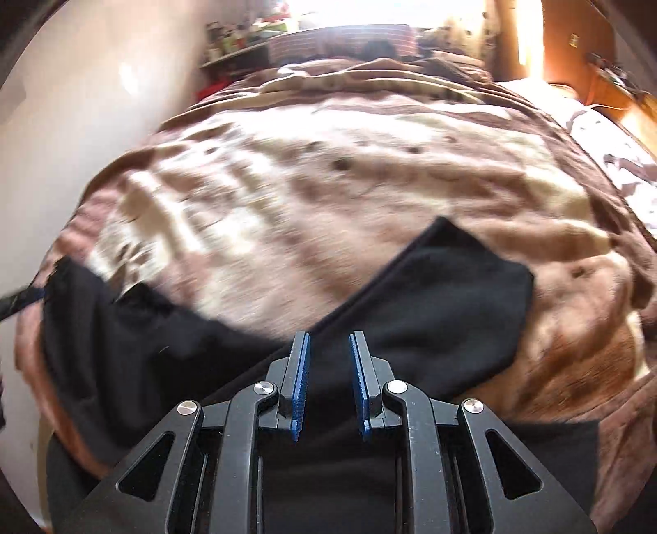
Query: Estimate the camera's range to the spot at pixel (283, 396). Use a full sentence.
Result: Along the camera's viewing axis, the spot at pixel (283, 396) is 7.4 centimeters out.
Query: Find the depth of the brown-and-cream blanket at (348, 173). Use a full sentence.
Result: The distance from the camera to the brown-and-cream blanket at (348, 173) is 35.9 centimeters.
Query: How far away from the viewer does the spot at pixel (507, 195) sit? Use a full sentence.
Result: In this image, the depth of the spot at pixel (507, 195) is roughly 30.3 centimeters.
Query: Say how far the spot at pixel (507, 195) is from the brown-and-cream blanket at (348, 173). Use a full sentence.
Result: Measured point to point, the spot at pixel (507, 195) and the brown-and-cream blanket at (348, 173) are 25.5 centimeters apart.
Query: Calculate the distance from the spot at pixel (283, 396) to the spot at pixel (258, 414). Use a full sentence.
Result: The Euclidean distance from the spot at pixel (283, 396) to the spot at pixel (258, 414) measures 1.1 centimeters.
Query: Let me know the depth of the spot at pixel (211, 159). Use a full sentence.
Result: The scene depth at the spot at pixel (211, 159) is 47.8 centimeters.
Query: The spot at pixel (258, 414): less than 4 centimeters from camera?
Result: Nope
